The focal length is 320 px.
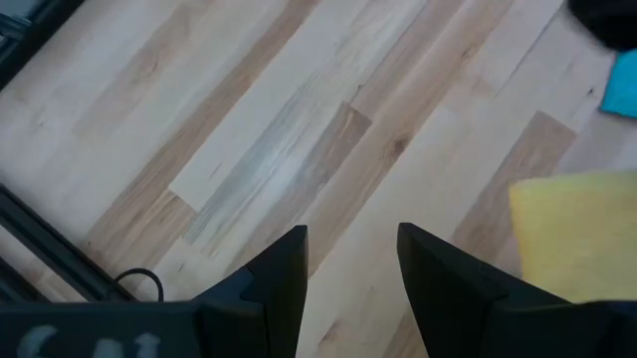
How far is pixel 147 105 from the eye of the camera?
1.155 feet

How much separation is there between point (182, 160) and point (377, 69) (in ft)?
0.759

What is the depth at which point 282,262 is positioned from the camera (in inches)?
2.98

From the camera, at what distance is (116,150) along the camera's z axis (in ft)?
1.134

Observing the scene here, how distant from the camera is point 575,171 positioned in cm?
32.5

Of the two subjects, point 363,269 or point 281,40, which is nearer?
point 363,269

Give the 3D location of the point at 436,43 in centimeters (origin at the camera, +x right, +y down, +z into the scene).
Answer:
(12.6, -15.3, 35.2)

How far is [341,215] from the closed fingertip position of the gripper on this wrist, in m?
0.218

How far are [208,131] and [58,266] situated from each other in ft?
0.641

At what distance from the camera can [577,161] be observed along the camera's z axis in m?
0.327

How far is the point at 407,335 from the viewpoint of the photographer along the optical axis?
1.009 ft

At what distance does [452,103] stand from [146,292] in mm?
370

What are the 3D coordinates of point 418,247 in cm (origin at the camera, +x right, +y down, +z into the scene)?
(2.6, 1.7, 8.7)

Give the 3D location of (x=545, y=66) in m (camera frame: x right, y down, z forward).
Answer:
(0.241, -0.125, 0.343)

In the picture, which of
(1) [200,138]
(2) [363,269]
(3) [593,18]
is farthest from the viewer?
(1) [200,138]

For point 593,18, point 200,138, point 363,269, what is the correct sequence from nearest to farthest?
point 593,18 → point 363,269 → point 200,138

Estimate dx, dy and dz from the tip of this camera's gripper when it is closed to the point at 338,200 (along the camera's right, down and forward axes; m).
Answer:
(0.008, -0.001, 0.220)

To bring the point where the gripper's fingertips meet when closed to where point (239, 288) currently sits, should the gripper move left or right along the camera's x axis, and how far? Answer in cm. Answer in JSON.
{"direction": "left", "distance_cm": 2.6}

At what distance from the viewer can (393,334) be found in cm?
30.8

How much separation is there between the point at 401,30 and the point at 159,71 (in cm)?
27.3

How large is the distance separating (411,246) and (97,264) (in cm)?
35.5

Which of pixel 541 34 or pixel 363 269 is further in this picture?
pixel 541 34

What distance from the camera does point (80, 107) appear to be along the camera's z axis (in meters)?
0.355

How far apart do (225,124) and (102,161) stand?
139 mm

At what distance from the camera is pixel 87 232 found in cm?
33.3

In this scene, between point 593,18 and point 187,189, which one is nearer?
point 593,18

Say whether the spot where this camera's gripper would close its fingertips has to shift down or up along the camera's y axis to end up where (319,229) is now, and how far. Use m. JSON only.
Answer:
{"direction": "down", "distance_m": 0.028}
